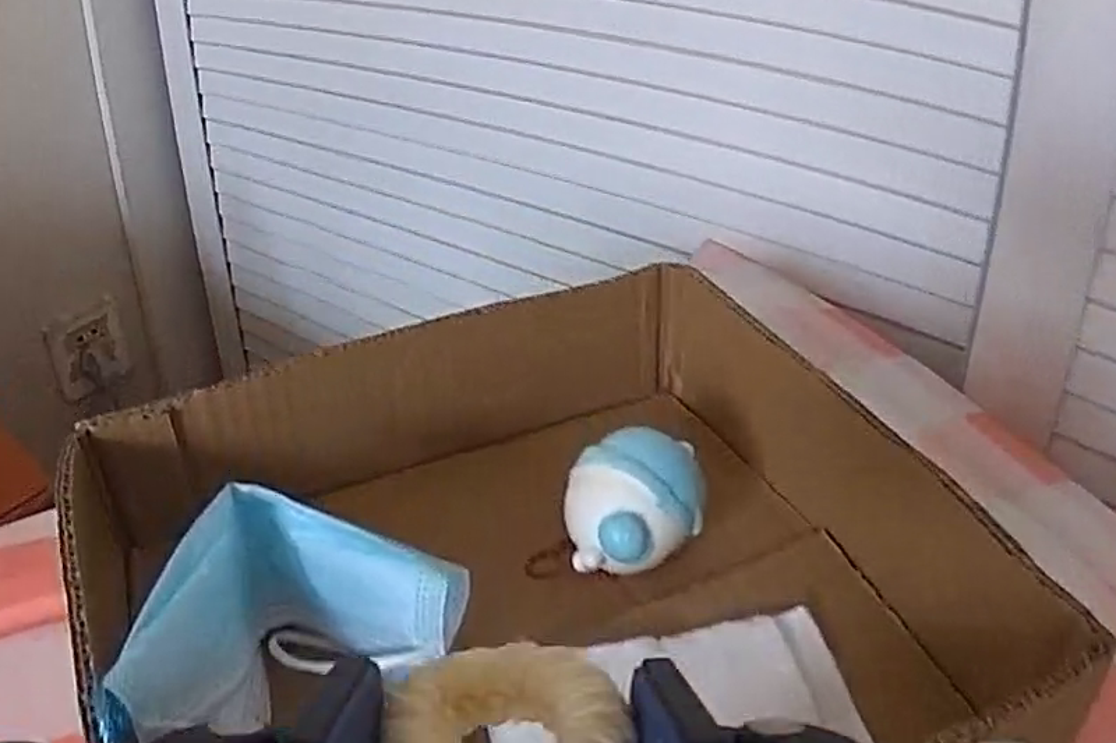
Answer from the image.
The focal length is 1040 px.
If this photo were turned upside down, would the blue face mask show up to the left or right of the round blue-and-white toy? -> right
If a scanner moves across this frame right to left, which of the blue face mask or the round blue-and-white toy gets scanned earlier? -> the round blue-and-white toy
